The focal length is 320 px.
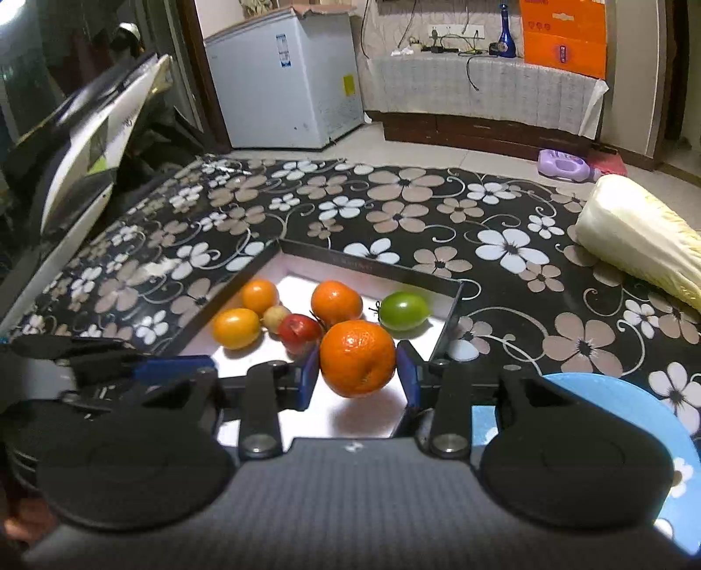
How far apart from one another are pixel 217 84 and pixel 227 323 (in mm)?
2180

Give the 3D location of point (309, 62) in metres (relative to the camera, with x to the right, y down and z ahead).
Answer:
(-0.252, -1.117, 1.485)

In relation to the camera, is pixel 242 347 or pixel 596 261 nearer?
pixel 242 347

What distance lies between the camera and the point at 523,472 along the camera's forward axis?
4.3 centimetres

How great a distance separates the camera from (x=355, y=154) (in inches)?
68.04

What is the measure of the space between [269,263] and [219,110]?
2.16m

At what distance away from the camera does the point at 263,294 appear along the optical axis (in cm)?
25.9

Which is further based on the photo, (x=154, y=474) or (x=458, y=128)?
(x=458, y=128)

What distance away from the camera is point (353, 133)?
2.01 metres

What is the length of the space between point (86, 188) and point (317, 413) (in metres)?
1.09

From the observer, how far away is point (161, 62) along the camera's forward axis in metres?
0.90

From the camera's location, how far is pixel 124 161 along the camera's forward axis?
931 mm

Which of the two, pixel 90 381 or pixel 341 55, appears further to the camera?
pixel 341 55

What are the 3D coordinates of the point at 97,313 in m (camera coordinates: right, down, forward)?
(-0.332, 0.056, 0.318)

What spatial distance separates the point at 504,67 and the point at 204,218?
145.6 centimetres

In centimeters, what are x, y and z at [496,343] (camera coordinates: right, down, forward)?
(10.6, 5.6, 22.5)

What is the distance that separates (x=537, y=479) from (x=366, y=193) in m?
0.41

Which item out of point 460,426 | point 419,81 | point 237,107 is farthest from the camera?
point 237,107

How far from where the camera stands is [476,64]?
1.24m

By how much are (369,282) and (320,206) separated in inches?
7.26

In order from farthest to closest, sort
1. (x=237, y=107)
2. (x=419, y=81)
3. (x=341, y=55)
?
1. (x=237, y=107)
2. (x=341, y=55)
3. (x=419, y=81)

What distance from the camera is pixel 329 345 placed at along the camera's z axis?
14.1 centimetres

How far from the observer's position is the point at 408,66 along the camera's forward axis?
141.7 cm
